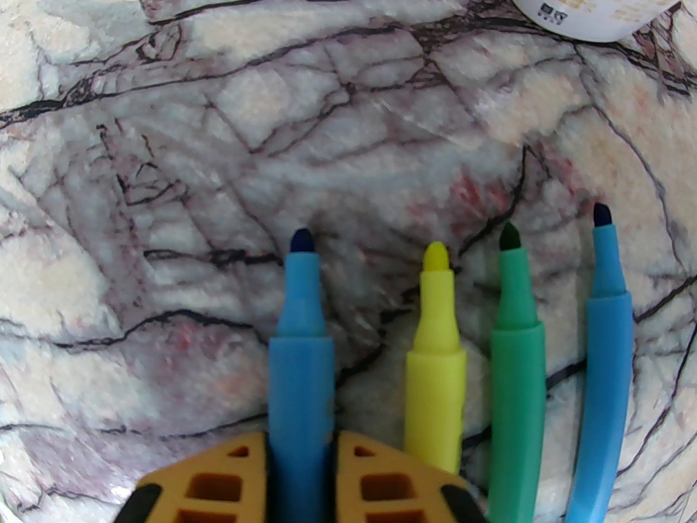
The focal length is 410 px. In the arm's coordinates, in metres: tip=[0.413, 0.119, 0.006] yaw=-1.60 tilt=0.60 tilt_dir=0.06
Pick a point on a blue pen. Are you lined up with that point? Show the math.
Blue pen: pixel (301, 326)
Where the gripper would land if lowered vertically: (312, 418)
Offset right in the image ≈ -0.002 m
Offset up in the image ≈ 0.024 m
Image right, in the arm's axes = (cos(yaw), sin(yaw)) = (cos(-1.60), sin(-1.60)) = (-0.029, -1.000)
Image up, in the arm's axes = (-sin(yaw), cos(yaw)) = (1.000, -0.029)
Move = offset right · image right + offset up · image up = -0.002 · (-0.029, -1.000) + 0.024 · (1.000, -0.029) = (0.024, 0.001) m
Target = tip + move = (0.413, 0.119) + (0.024, 0.001) = (0.437, 0.120) m
Distance to move = √(0.024² + 0.001²) = 0.024 m
Lined up (within 0.02 m)? 0.024 ≥ 0.02, so no
